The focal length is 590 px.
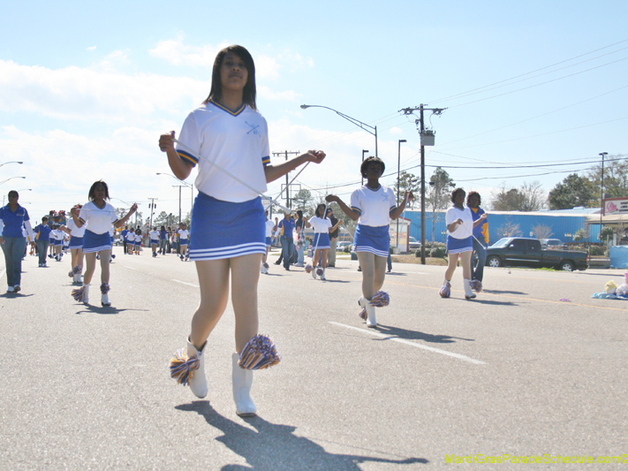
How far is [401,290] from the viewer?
11.9 m

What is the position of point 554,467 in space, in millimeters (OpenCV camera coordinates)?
(1121, 1084, 2757)

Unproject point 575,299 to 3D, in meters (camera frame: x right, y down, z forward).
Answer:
(4.66, 1.13, 10.54)

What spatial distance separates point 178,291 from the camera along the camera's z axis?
1134 centimetres

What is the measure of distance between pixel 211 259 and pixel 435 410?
5.35 ft

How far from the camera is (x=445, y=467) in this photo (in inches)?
108

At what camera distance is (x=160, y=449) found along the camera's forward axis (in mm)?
2945

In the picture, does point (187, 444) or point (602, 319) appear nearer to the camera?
point (187, 444)

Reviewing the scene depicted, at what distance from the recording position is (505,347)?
561 centimetres

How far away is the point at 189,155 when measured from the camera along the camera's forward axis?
3467 millimetres

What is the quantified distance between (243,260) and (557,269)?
28.1 meters

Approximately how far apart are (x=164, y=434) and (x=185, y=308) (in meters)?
5.54

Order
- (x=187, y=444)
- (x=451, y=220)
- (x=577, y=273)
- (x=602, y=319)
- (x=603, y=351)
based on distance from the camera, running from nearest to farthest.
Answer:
(x=187, y=444) < (x=603, y=351) < (x=602, y=319) < (x=451, y=220) < (x=577, y=273)

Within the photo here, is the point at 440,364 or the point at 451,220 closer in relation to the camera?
the point at 440,364

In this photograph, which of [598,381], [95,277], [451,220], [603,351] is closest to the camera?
[598,381]

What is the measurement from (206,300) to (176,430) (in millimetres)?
753

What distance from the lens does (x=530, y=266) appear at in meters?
28.9

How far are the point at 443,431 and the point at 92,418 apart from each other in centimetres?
201

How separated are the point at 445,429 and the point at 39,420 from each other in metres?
2.32

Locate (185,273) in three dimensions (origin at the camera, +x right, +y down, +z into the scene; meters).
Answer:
(-3.68, 1.09, 16.89)

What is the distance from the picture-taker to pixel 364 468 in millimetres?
2715

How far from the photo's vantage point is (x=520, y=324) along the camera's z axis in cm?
715
